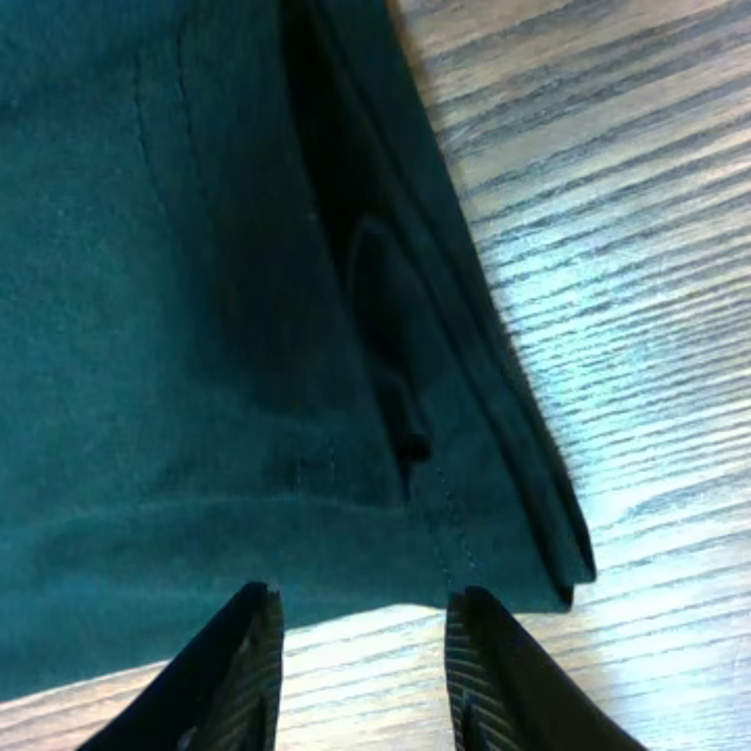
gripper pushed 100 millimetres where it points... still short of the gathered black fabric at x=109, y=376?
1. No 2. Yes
1

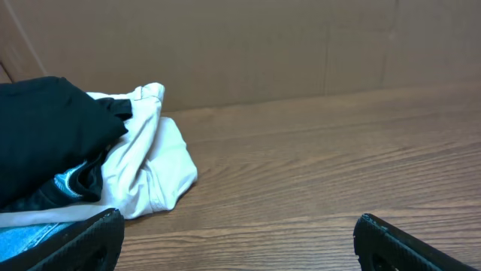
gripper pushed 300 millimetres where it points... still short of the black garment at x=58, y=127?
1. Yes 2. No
2

